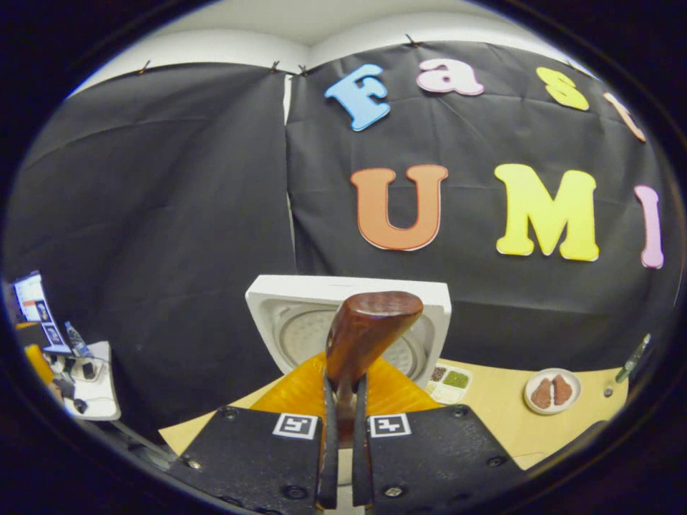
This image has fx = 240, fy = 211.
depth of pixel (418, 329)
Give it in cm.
22.1
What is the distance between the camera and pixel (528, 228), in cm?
51.7
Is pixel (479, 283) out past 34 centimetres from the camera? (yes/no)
Yes.
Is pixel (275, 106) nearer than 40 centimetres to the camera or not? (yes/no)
No.
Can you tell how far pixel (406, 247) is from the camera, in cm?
71.5
